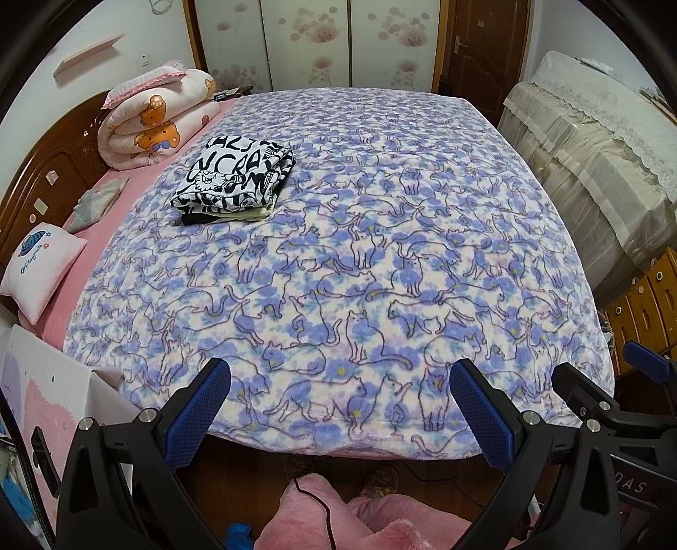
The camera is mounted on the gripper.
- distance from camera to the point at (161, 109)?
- ~729 mm
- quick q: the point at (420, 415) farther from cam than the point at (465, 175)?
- no
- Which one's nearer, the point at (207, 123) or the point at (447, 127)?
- the point at (447, 127)
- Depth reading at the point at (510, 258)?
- ~499 mm
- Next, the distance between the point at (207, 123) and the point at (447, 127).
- ~1205 mm
